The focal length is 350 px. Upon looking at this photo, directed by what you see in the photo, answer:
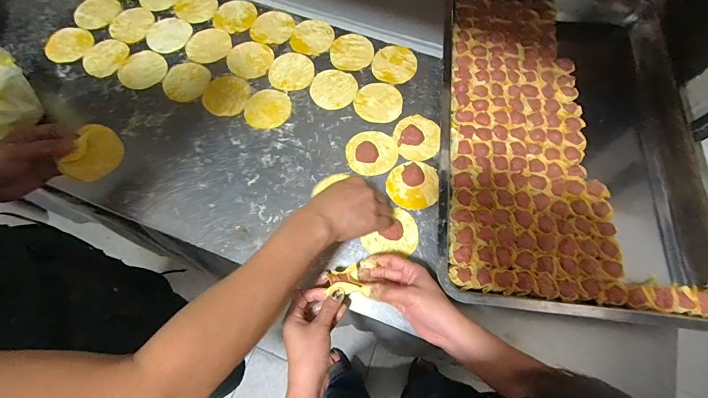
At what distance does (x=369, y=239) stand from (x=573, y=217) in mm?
297

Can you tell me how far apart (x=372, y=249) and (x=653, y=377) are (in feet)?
1.366

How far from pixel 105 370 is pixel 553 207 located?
55.0 cm

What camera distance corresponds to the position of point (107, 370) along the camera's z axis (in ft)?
0.809

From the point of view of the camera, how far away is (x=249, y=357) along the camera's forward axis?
120.3 centimetres

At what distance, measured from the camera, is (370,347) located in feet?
3.992

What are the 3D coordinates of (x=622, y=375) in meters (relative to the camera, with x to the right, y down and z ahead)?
(0.372, 0.244, 0.484)

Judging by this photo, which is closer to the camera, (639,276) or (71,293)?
(71,293)

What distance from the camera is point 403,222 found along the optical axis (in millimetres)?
536

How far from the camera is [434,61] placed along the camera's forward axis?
2.113 feet

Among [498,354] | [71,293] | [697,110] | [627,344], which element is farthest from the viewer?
[697,110]

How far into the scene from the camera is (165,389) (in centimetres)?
26.1

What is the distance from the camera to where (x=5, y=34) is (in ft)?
2.166

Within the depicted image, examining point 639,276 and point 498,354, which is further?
point 639,276

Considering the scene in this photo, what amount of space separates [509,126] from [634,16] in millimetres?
358

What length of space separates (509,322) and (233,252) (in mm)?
407

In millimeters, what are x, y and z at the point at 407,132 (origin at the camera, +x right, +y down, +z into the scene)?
(88, -109, 574)

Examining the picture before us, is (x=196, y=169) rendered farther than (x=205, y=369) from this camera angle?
Yes

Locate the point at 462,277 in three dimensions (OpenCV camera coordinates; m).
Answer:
(0.147, 0.106, 0.474)

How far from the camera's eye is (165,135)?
1.905ft

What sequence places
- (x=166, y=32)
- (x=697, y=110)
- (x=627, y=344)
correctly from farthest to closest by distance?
(x=166, y=32), (x=697, y=110), (x=627, y=344)

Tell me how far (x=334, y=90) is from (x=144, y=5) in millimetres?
426

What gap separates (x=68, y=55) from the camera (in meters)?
0.646
